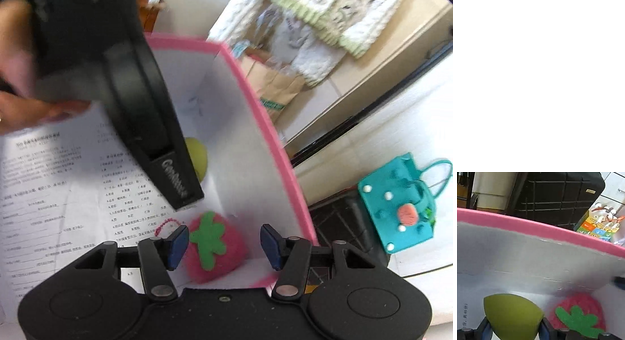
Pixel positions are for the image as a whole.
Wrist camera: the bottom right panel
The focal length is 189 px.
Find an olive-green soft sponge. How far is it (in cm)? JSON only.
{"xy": [513, 320], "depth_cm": 13.4}
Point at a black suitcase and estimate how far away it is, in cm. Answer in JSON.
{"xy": [558, 188], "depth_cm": 67.5}
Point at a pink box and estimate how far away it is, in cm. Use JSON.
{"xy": [502, 219], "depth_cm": 11.1}
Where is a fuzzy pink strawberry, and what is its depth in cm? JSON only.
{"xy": [582, 313], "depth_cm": 18.3}
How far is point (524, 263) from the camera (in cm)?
15.4
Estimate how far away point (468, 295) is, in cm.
19.0
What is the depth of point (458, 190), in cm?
109.7
